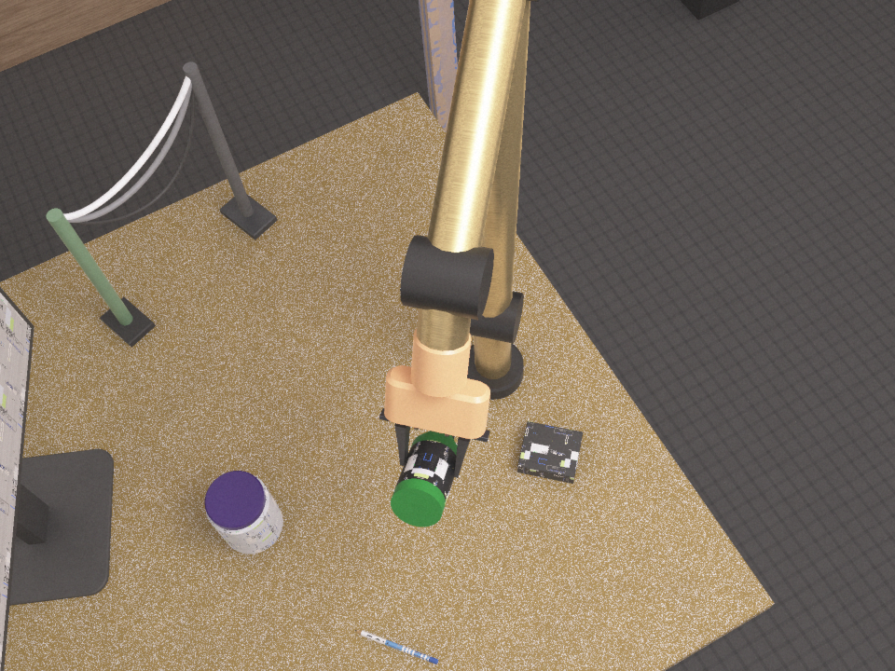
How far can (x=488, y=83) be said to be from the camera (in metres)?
0.972

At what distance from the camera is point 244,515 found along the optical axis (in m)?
1.377

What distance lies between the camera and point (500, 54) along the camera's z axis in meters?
0.973

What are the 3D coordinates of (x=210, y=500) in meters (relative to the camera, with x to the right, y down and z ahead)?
(-0.318, 0.221, 1.389)

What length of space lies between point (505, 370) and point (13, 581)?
0.762 m

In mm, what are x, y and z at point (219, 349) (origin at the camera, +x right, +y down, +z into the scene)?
(-358, 23, 1632)

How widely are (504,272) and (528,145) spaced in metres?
1.626

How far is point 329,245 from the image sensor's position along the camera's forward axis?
1711 millimetres

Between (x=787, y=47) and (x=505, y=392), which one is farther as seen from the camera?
(x=787, y=47)

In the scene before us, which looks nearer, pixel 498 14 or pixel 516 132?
pixel 498 14

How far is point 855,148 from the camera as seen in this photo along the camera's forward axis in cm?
281.0

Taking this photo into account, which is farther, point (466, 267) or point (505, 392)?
point (505, 392)

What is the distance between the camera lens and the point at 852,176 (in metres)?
2.768

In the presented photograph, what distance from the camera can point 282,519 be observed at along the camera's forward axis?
1.483 m

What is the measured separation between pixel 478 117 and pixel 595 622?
2.472 ft

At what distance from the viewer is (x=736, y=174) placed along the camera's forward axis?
279.1 cm

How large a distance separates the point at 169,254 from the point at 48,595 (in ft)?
1.879

